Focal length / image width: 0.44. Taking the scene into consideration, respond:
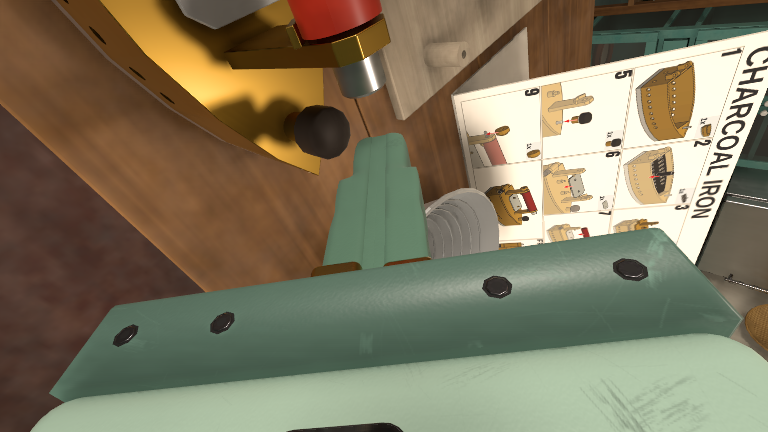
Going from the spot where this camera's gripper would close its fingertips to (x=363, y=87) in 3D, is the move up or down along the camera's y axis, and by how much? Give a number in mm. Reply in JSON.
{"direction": "up", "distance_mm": 21}

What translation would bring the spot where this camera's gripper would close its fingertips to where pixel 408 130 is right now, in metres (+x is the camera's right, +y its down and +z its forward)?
(0.027, -0.068, 0.235)

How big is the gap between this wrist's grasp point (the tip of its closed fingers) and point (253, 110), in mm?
75

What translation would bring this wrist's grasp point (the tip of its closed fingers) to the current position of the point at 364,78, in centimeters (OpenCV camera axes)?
(-0.7, -2.3, -2.5)

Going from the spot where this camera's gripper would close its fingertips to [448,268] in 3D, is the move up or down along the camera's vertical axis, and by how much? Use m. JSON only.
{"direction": "down", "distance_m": 0.035}

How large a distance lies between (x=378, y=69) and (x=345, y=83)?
13 mm

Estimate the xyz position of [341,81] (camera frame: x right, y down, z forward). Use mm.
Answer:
(-15, -49, 128)

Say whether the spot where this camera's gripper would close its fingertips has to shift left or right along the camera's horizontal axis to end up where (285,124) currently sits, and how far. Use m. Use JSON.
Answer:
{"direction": "left", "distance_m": 0.053}

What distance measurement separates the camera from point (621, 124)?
1.322 ft

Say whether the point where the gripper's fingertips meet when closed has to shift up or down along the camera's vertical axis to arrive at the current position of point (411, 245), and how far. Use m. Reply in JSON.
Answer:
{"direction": "down", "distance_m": 0.033}

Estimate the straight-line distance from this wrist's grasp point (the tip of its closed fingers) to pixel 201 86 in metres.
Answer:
0.088

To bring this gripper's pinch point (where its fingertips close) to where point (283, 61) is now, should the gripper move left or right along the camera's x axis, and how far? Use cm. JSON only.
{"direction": "left", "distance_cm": 3.8}

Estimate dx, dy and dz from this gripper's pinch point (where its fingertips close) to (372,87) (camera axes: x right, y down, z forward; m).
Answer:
(-0.004, -0.021, -0.023)

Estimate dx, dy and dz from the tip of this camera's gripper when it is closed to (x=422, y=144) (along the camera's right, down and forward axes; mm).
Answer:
(45, -57, 259)

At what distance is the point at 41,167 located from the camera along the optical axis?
2.474 ft

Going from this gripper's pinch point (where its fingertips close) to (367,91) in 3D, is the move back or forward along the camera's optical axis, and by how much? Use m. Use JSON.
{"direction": "back", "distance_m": 0.023}

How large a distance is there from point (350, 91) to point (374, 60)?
1.4 centimetres

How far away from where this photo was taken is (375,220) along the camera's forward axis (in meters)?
0.102

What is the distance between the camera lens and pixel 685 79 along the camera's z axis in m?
0.359
